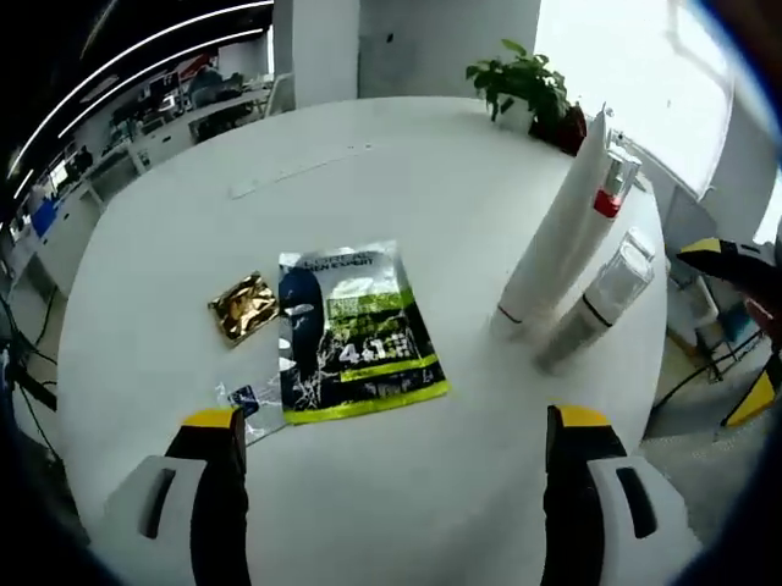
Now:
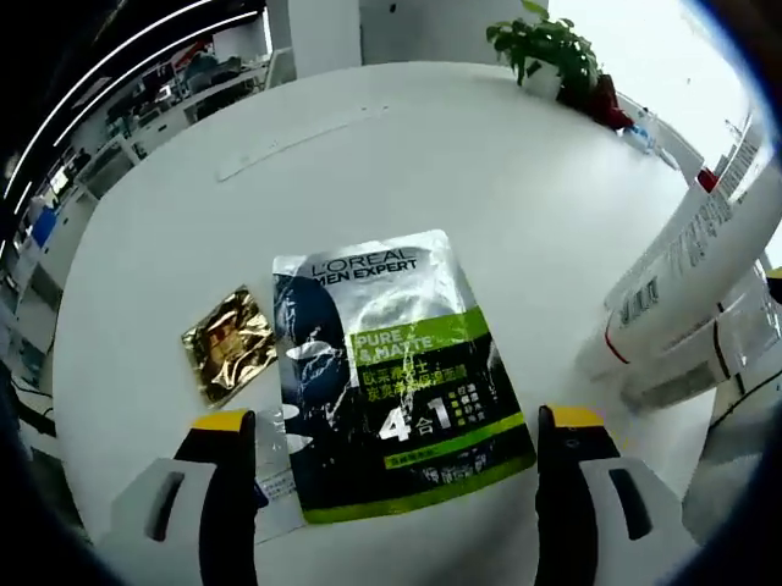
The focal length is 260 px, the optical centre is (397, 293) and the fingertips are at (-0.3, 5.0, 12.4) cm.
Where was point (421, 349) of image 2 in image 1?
[369, 310]
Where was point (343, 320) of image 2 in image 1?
[323, 292]
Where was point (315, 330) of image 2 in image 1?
[304, 298]
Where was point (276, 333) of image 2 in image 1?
[278, 300]
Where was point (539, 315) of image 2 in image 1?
[456, 296]
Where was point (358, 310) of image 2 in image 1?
[333, 287]
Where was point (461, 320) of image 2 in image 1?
[397, 295]
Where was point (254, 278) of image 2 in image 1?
[265, 267]
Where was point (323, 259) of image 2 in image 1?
[312, 257]
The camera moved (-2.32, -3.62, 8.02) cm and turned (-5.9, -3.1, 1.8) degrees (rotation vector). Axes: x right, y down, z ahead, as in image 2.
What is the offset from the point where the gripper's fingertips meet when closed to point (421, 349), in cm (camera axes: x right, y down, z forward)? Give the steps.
Same point in image 1: (369, 310)
Lens distortion: small
With the camera's turn undone = (369, 310) rotated by (5.9, 3.1, -1.8) degrees = (383, 284)
Shift in y = 284 - 349 = -65 px
Pixels from centre = 284 - 293 = -9 px
Depth = (focal length × move down - pixels from centre × move ahead) / shift = (260 × (-3.62) - (-9) × 8.02) / (-65) = (-941.2 - (-72.18)) / (-65) = -869.02 / (-65) = 13.4 cm
Right of the camera = (x - centre x) × depth / focal length = (421 - 397) × 13.4 / 260 = 1.2 cm
Down from the camera = (y - centre y) × depth / focal length = (349 - 293) × 13.4 / 260 = 2.9 cm
From the fingertips = (right, down, depth) - fingertips = (1.2, 2.9, 13.4) - (-0.3, 5.0, 12.4) = (1.5, -2.1, 1.0) cm
Between the fingers? no
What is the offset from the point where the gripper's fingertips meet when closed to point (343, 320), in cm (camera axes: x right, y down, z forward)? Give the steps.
Same point in image 1: (323, 292)
Lens distortion: small
With the camera's turn undone = (323, 292) rotated by (5.9, 3.1, -1.8) degrees = (337, 267)
Shift in y = 267 - 320 = -53 px
Pixels from centre = 267 - 293 = -26 px
Depth = (focal length × move down - pixels from centre × move ahead) / shift = (260 × (-3.62) - (-26) × 8.02) / (-53) = (-941.2 - (-208.52)) / (-53) = -732.68 / (-53) = 13.8 cm
Right of the camera = (x - centre x) × depth / focal length = (343 - 397) × 13.8 / 260 = -2.9 cm
Down from the camera = (y - centre y) × depth / focal length = (320 - 293) × 13.8 / 260 = 1.4 cm
From the fingertips = (right, down, depth) - fingertips = (-2.9, 1.4, 13.8) - (-0.3, 5.0, 12.4) = (-2.6, -3.6, 1.4) cm
Between the fingers? no
